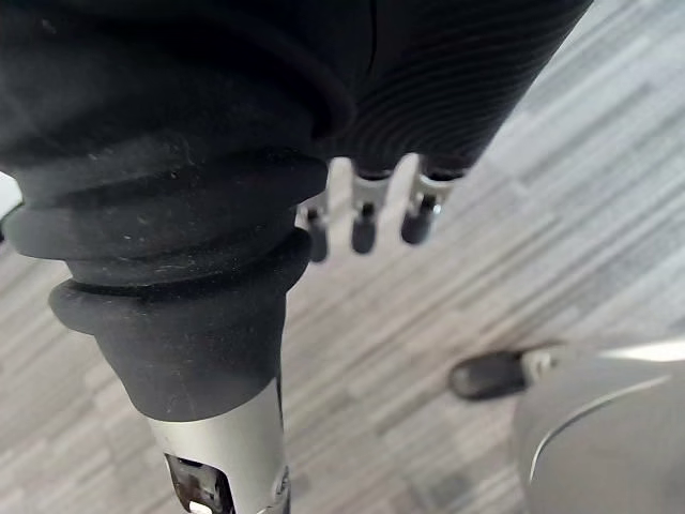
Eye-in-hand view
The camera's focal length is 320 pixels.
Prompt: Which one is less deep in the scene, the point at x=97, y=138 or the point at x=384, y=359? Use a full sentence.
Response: Of the point at x=97, y=138 and the point at x=384, y=359, the lower depth value goes to the point at x=97, y=138.

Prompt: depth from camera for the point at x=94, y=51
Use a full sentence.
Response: The distance between the lens and the point at x=94, y=51 is 3.9 centimetres.

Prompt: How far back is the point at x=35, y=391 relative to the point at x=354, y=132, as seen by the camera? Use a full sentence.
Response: The depth offset of the point at x=35, y=391 relative to the point at x=354, y=132 is 59.9 centimetres.

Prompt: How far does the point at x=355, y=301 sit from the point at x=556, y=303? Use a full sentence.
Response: Going straight from the point at x=556, y=303 to the point at x=355, y=301 covers 31.3 centimetres.

